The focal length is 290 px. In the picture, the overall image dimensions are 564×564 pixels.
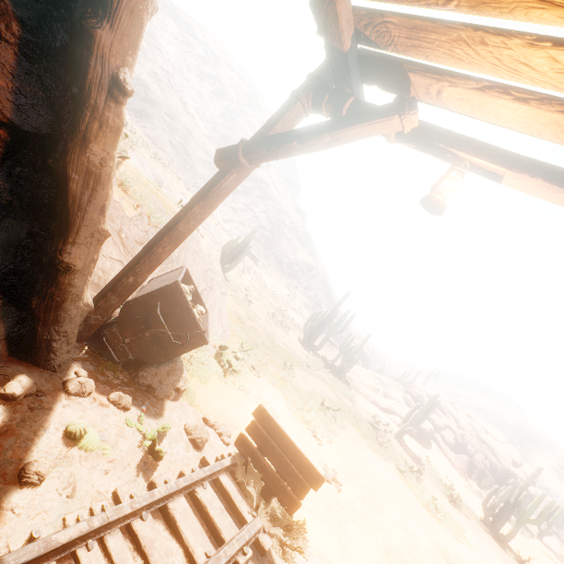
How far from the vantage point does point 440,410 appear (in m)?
27.4

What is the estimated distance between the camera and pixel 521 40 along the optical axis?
1933 millimetres

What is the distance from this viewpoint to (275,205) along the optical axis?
198ft

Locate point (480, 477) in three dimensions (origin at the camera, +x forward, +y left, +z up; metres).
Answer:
(22.40, -15.36, -15.15)

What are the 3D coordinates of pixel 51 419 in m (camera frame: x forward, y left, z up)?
(2.55, 1.99, -1.19)

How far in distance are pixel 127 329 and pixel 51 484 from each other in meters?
2.00

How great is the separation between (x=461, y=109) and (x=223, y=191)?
8.39 feet

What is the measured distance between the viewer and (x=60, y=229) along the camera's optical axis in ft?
8.05

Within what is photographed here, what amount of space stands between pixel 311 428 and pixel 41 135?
8.71 m

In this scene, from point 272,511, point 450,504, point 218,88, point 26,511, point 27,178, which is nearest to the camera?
point 26,511

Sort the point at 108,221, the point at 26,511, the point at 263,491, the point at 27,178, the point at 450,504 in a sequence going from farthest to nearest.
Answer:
the point at 450,504
the point at 108,221
the point at 263,491
the point at 27,178
the point at 26,511

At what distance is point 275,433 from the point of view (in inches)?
147

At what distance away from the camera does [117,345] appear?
3.93 meters

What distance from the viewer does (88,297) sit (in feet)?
9.95

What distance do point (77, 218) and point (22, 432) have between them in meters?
1.74

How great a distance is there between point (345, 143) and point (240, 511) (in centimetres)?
410

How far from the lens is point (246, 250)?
68.6 ft

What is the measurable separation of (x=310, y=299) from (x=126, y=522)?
169 ft

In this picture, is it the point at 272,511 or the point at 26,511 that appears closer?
the point at 26,511

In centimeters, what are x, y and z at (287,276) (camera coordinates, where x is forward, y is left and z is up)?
(5285, -94, 105)

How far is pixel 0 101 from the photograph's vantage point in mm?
1991

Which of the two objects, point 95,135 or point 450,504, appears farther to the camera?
point 450,504

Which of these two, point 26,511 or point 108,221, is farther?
point 108,221
